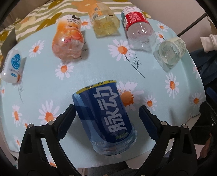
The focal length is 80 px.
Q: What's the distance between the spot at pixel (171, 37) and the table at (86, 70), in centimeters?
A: Best guess: 32.3 centimetres.
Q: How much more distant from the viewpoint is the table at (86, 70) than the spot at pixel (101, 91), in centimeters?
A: 6.8 centimetres, approximately.
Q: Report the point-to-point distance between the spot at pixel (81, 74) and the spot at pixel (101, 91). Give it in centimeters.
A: Straight line: 8.1 centimetres.
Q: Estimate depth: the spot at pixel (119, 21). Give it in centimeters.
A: Around 14.2 centimetres.
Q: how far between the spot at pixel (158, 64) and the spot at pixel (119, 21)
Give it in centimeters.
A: Close to 13.8 centimetres.
